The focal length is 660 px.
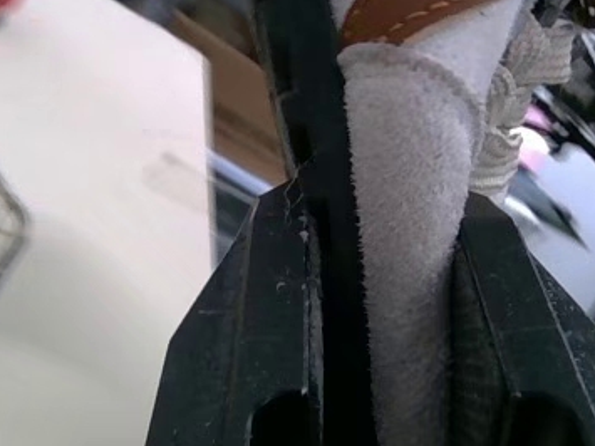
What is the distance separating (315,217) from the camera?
0.077m

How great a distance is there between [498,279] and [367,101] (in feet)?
0.080

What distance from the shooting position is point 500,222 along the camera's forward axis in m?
0.076

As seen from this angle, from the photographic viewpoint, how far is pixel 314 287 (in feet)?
0.216

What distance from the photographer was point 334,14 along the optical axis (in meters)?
0.083

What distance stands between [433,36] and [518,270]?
1.14 inches

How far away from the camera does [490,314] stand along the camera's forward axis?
0.211 feet

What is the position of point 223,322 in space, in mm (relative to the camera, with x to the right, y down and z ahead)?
(-7, 10, 66)

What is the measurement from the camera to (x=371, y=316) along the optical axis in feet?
0.239

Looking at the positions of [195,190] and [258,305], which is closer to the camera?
[258,305]

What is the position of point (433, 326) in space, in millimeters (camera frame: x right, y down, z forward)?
(15, 11, 72)

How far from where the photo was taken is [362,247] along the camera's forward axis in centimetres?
7.3

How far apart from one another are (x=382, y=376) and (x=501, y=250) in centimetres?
1.9

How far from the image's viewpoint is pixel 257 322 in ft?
0.207

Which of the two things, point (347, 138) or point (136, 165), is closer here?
point (347, 138)

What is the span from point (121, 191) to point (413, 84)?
0.402 metres

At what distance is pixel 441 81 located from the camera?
74 mm

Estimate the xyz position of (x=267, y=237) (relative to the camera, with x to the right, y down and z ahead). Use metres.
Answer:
(-0.003, 0.001, 0.073)

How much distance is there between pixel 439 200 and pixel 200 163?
0.497 meters
